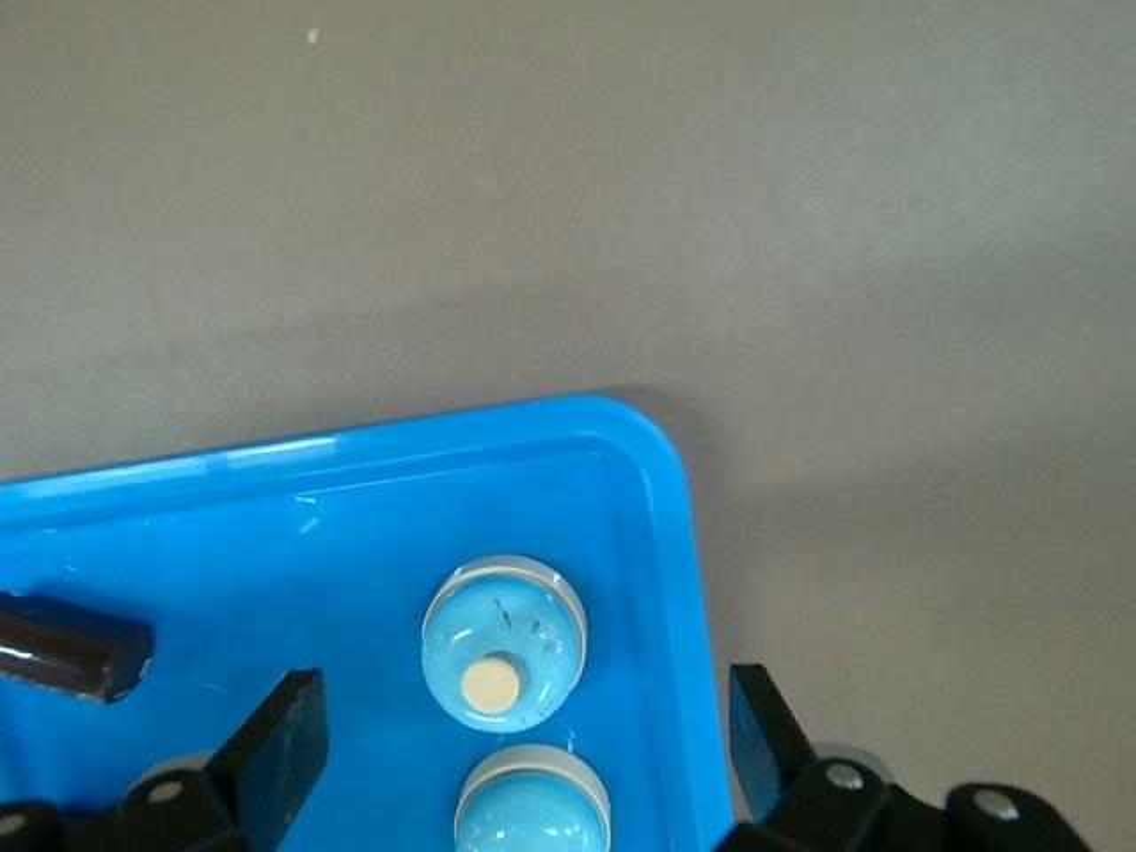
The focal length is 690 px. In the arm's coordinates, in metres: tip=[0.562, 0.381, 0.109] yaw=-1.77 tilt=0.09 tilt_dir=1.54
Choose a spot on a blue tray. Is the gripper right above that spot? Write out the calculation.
Blue tray: at (277, 558)
Going straight down, the gripper lands at: (565, 543)
Gap right in the picture ≈ -0.118 m
Gap up in the picture ≈ -0.006 m
Picture right, in the arm's axes = (cos(yaw), sin(yaw)) = (cos(-1.77), sin(-1.77)) = (-0.198, -0.980)
Picture up, in the arm's axes = (-sin(yaw), cos(yaw)) = (0.980, -0.198)
Move = gap right * picture right + gap up * picture up = -0.118 * (-0.198, -0.980) + (-0.006) * (0.980, -0.198) = (0.017, 0.117) m
Target = tip + move = (0.562, 0.381) + (0.017, 0.117) = (0.579, 0.498) m
Length of the move = sqrt(0.017^2 + 0.117^2) = 0.118 m
Lined up (within 0.02 m)? 0.118 >= 0.02, so no
